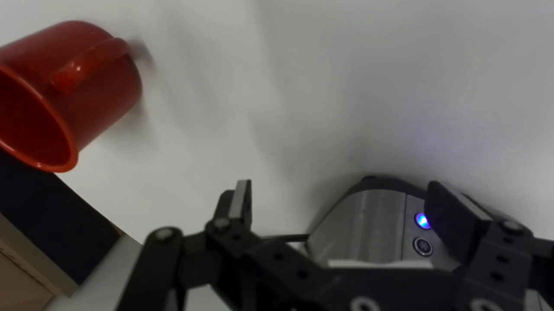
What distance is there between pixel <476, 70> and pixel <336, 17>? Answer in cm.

The distance is about 8.3cm.

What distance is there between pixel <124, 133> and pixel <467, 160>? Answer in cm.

The distance is about 29.3cm.

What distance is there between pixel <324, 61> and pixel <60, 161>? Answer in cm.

The distance is about 19.9cm.

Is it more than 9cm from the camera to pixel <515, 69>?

yes

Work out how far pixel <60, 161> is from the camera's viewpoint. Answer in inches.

Estimated at 9.0in.

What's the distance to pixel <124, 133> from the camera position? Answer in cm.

About 31.0cm.

